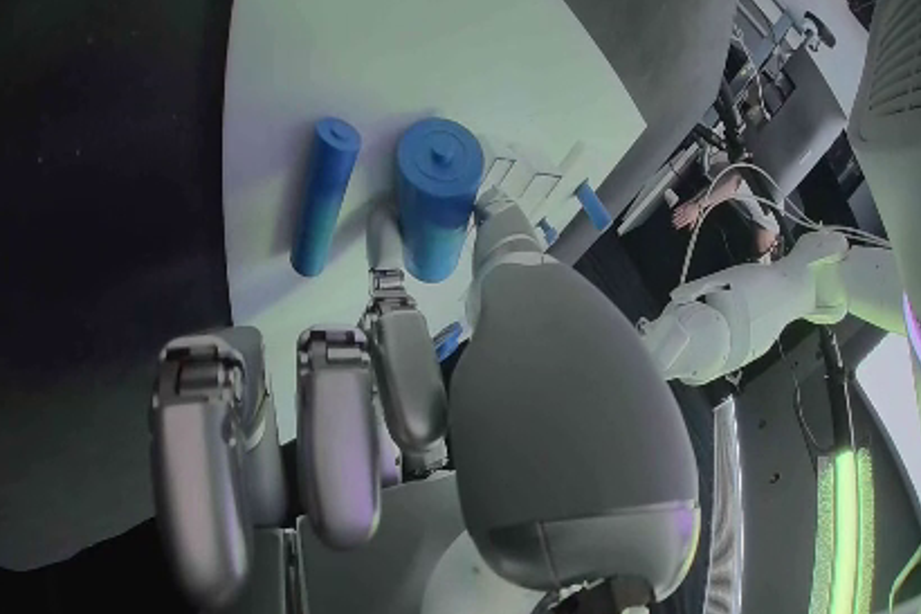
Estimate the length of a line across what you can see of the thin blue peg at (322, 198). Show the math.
Real span: about 4.9 cm
Edge pixels: (305, 277), (340, 119)
Span in the image = sqrt((340 - 305)^2 + (277 - 119)^2) = 162 px
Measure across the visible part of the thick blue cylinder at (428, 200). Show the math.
Real span: about 3.0 cm
Edge pixels: (396, 200), (475, 200)
Span in the image = 475 - 396 = 79 px
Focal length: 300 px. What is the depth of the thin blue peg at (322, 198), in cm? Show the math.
Depth = focal length * real span / span in the image = 300 * 4.9 / 162 = 9.1 cm
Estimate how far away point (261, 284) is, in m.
0.115
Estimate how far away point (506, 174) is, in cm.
15.3
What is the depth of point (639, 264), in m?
2.028
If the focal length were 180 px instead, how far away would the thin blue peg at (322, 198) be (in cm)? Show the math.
Depth = focal length * real span / span in the image = 180 * 4.9 / 162 = 5.4 cm
